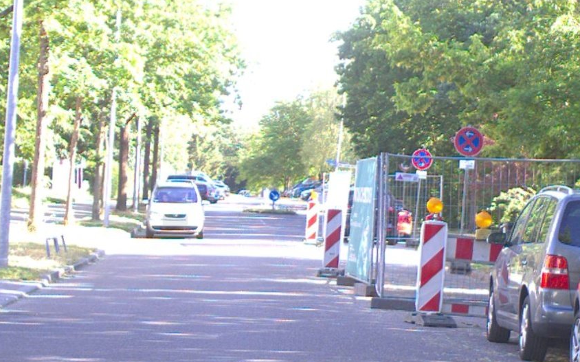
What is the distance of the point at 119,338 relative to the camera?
889 inches

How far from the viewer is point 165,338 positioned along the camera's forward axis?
22741 millimetres

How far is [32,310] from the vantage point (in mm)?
27224

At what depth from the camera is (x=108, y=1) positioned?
4962 cm

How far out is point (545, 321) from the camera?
22.1m

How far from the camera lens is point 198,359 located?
20105 millimetres

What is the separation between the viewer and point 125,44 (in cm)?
6493

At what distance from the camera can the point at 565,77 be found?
3830 cm
